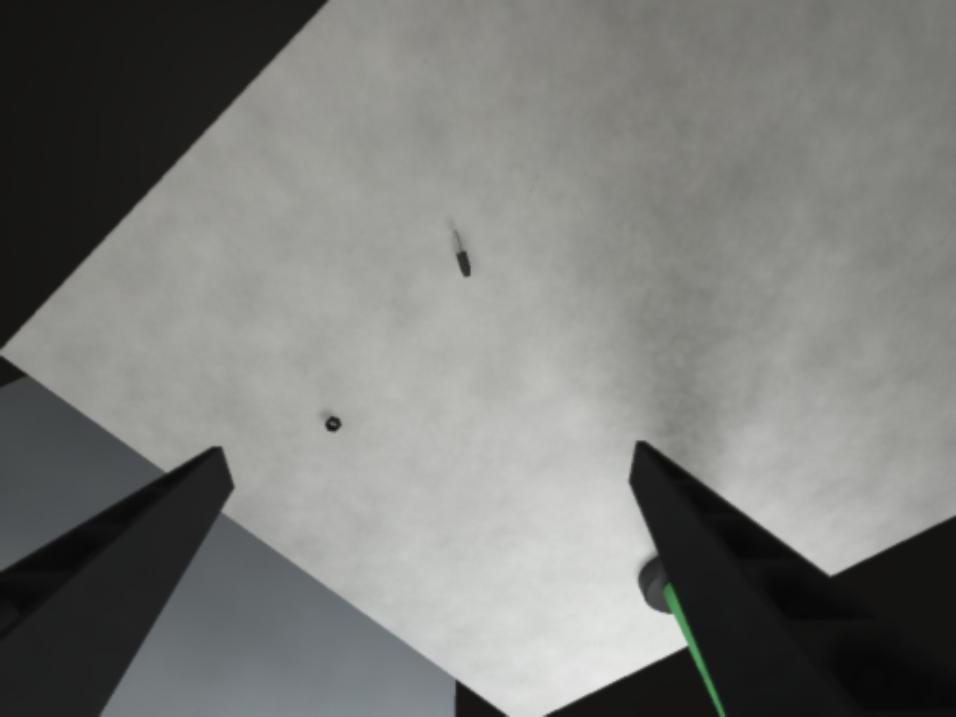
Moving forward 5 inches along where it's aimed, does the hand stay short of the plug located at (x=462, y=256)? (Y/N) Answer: Y
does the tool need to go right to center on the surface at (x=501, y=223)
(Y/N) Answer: Y
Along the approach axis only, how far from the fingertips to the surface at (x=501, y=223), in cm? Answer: 26.6 centimeters
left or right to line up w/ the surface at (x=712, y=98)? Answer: right
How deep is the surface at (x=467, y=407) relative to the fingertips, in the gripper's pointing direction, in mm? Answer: 261 millimeters
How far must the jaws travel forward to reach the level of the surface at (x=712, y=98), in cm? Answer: 27.2 centimeters
